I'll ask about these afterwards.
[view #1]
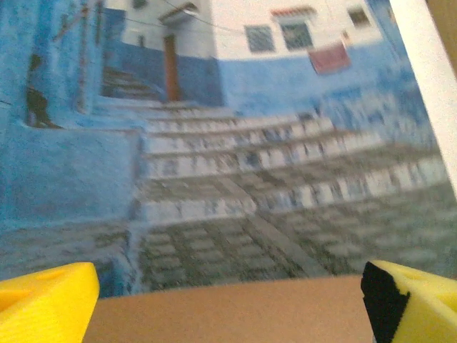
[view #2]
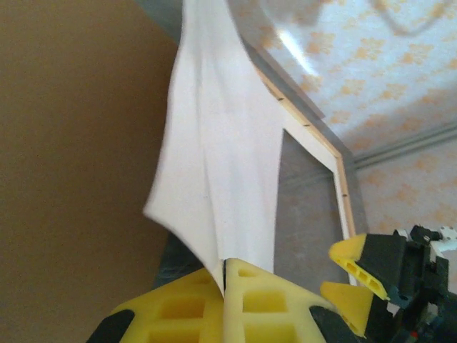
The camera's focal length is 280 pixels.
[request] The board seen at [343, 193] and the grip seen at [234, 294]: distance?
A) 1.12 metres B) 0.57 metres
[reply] B)
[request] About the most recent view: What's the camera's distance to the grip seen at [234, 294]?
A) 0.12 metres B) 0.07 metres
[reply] B)
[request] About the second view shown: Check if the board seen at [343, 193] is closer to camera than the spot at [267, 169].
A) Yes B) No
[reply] B)
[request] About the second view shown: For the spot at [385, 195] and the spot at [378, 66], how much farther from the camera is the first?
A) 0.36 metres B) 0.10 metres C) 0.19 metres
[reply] C)
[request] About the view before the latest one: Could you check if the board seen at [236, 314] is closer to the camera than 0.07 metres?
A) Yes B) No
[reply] B)
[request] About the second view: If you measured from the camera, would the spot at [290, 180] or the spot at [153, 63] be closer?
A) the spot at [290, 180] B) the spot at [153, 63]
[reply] B)
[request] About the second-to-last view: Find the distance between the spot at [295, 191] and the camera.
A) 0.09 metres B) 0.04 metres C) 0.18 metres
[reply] C)
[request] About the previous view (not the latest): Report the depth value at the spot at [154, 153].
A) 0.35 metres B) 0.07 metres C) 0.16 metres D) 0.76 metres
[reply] C)
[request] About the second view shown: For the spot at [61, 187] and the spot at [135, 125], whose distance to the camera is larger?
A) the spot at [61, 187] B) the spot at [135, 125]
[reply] B)
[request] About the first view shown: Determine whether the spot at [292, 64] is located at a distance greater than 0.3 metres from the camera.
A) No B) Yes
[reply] A)
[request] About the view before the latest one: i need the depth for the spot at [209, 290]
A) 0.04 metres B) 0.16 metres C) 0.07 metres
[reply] B)
